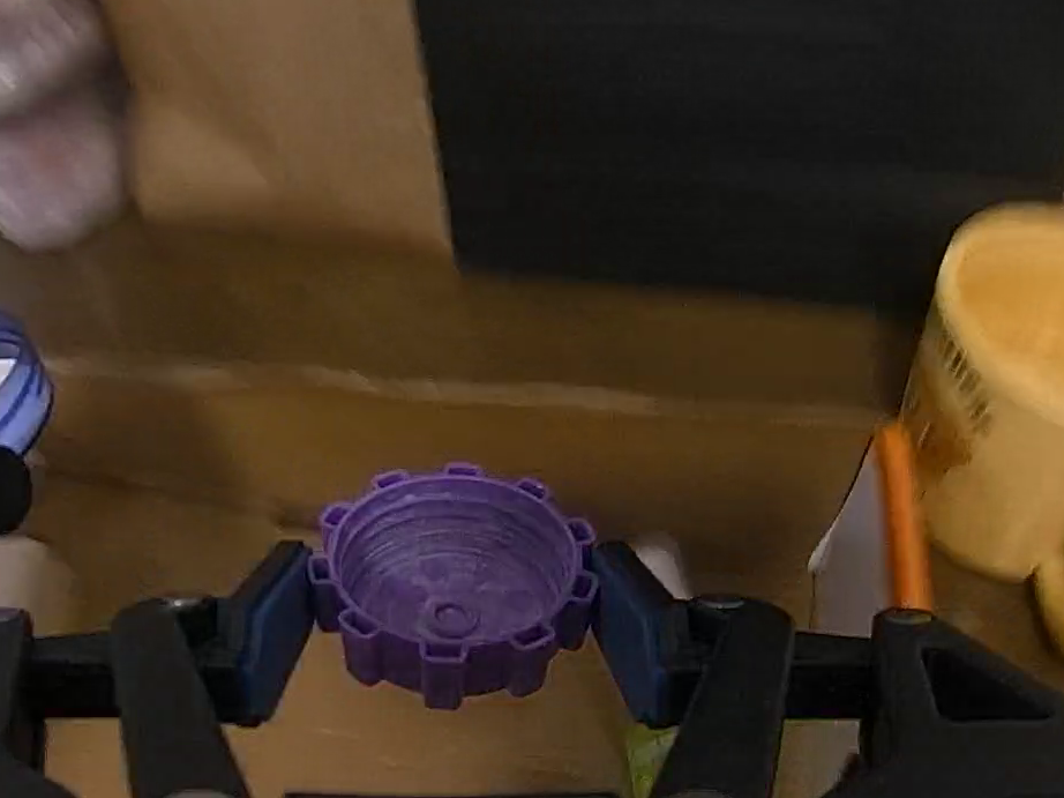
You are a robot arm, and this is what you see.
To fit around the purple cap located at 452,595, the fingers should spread 4 centimeters.
